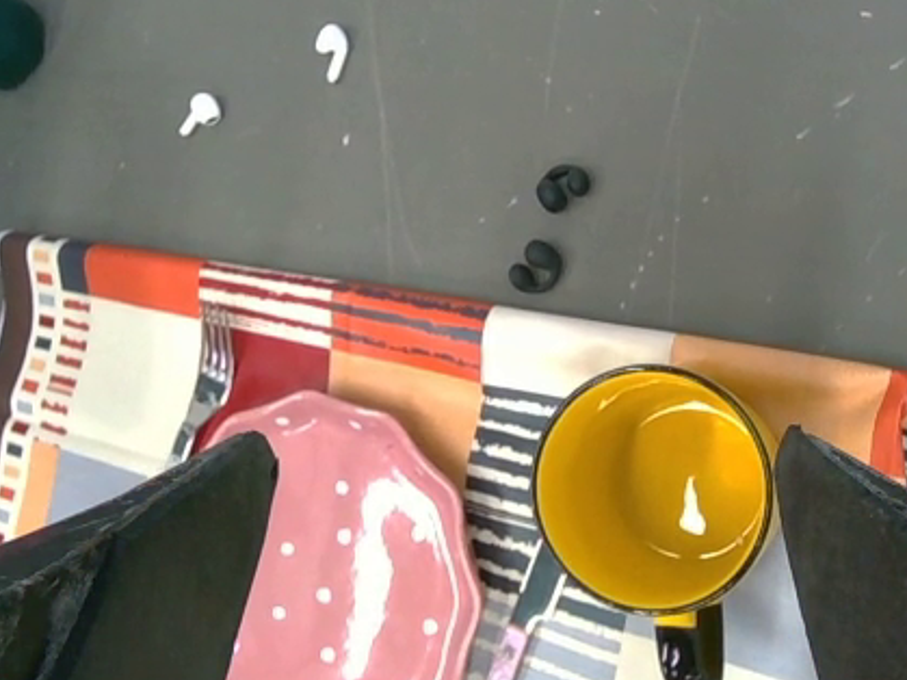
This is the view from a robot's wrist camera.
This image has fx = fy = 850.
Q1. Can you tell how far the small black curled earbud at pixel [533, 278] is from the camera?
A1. 16.6 inches.

